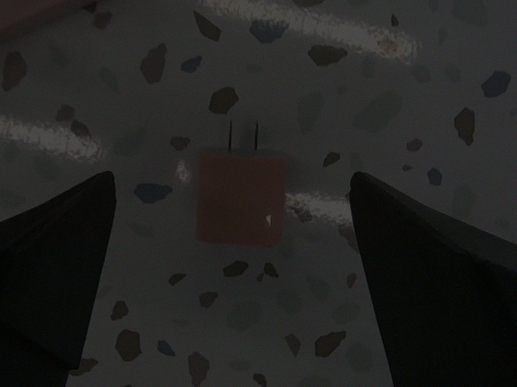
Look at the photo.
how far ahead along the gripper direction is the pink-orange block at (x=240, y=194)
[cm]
2.4cm
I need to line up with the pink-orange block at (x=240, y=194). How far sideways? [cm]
Right 0.4cm
